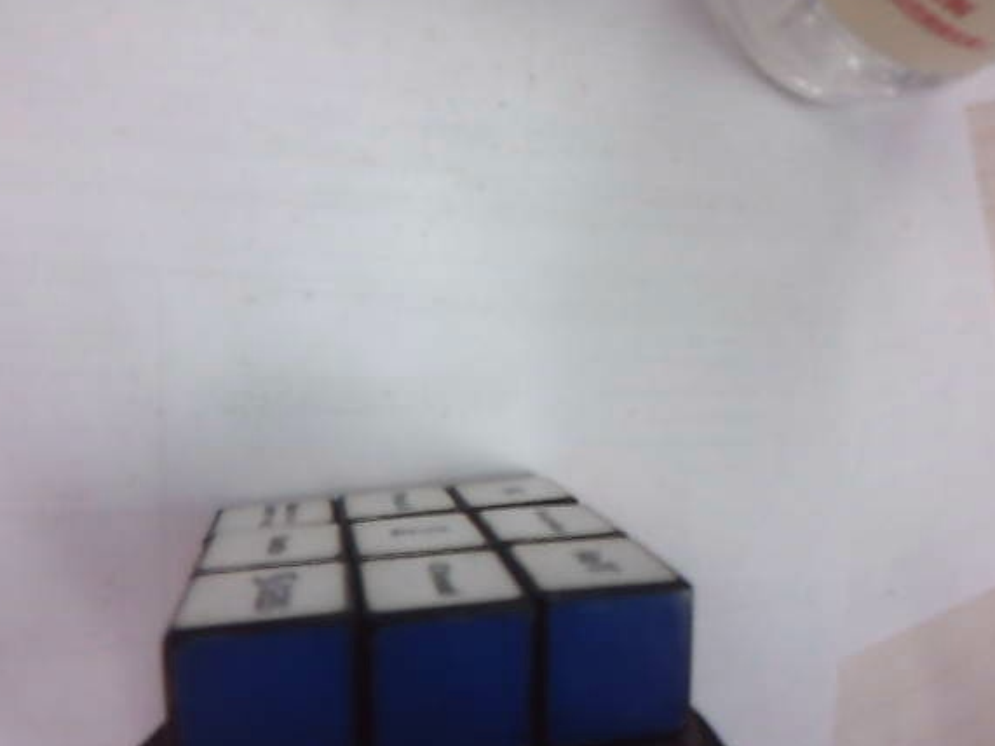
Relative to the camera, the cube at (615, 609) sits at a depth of 3.4 in.
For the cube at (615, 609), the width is 0.7 in.
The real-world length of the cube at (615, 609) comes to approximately 1.0 in.
